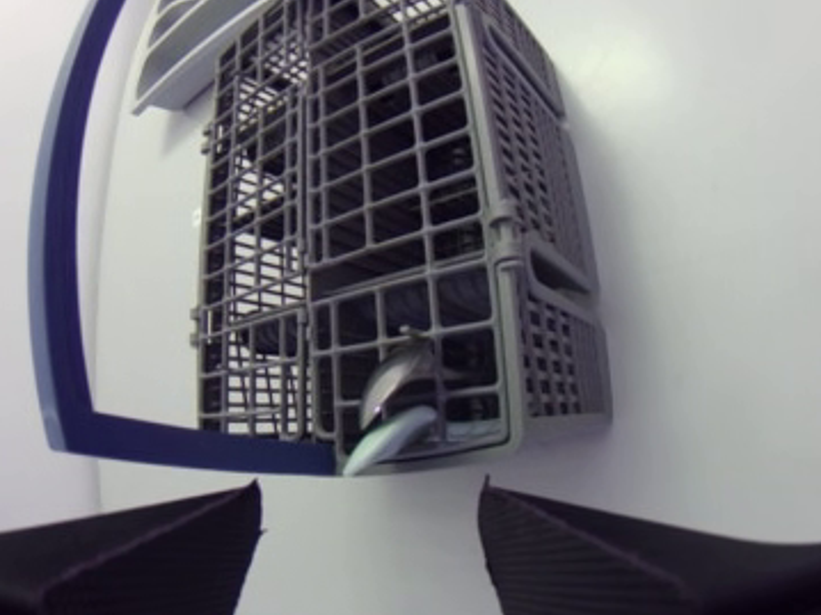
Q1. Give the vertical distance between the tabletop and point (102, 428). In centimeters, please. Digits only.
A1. 19.8

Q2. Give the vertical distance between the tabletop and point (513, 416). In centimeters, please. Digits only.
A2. 11.9

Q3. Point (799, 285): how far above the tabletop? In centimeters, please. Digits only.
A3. 0.0

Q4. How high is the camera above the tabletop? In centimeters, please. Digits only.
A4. 24.3

